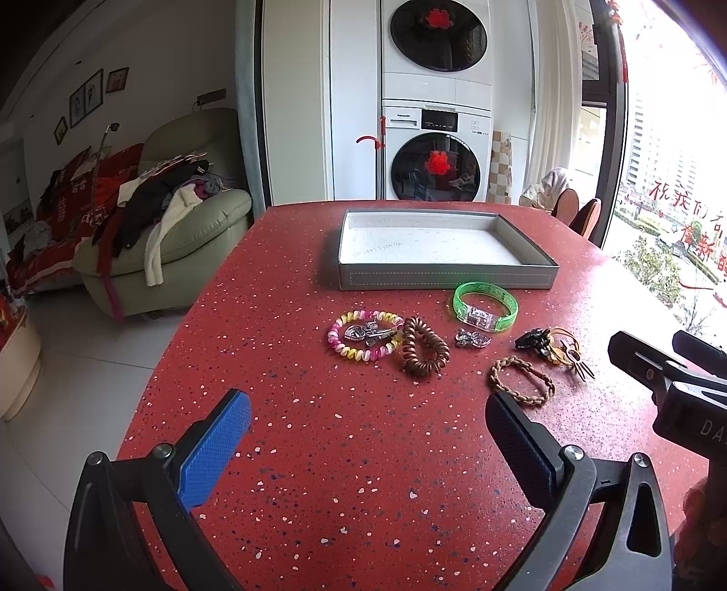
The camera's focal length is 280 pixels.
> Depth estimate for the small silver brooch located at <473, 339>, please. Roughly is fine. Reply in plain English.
Maybe 25 cm.
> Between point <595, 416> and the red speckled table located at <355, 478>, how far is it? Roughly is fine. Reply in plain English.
They're about 21 cm apart.
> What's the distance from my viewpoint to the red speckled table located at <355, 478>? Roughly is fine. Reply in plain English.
16 cm from the camera.
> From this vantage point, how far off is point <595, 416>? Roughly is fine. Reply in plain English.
Depth: 17 cm.
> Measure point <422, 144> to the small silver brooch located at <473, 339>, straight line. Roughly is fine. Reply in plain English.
About 134 cm.
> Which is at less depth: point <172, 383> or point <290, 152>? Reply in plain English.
point <172, 383>
